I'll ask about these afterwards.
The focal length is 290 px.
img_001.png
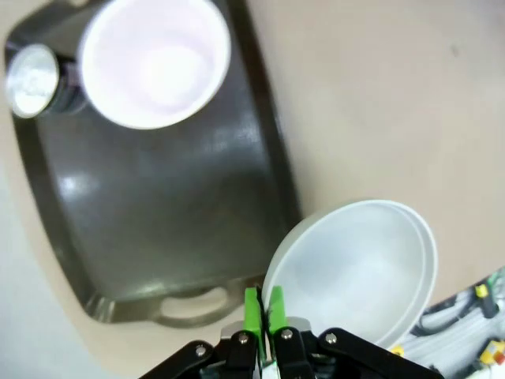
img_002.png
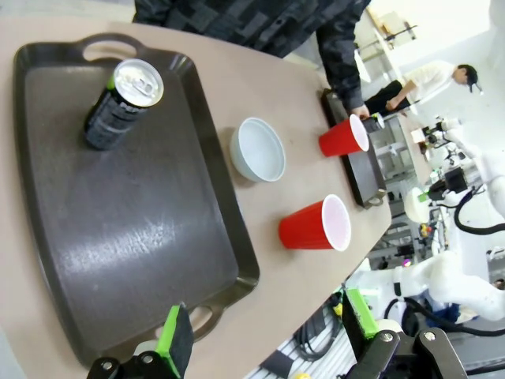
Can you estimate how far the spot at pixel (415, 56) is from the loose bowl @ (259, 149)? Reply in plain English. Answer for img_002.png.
Measured point to point, the loose bowl @ (259, 149) and the spot at pixel (415, 56) are 4.208 m apart.
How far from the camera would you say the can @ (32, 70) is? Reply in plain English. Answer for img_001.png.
The estimated depth of the can @ (32, 70) from the camera is 0.147 m.
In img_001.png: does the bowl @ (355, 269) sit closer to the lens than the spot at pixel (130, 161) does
yes
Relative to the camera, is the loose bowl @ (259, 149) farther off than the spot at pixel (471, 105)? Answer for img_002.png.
no
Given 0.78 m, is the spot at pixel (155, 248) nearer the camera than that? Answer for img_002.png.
yes
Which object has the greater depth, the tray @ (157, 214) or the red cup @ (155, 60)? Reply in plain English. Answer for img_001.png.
When the tray @ (157, 214) and the red cup @ (155, 60) are compared by camera distance, the farther is the tray.
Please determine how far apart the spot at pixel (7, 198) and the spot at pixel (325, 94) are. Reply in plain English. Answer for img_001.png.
Going straight from the spot at pixel (7, 198) to the spot at pixel (325, 94) covers 0.399 m.
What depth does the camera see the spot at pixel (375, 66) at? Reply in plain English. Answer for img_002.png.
The spot at pixel (375, 66) appears at a camera distance of 3.433 m.
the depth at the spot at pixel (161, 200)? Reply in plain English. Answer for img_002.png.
The distance between the camera and the spot at pixel (161, 200) comes out to 0.373 m.
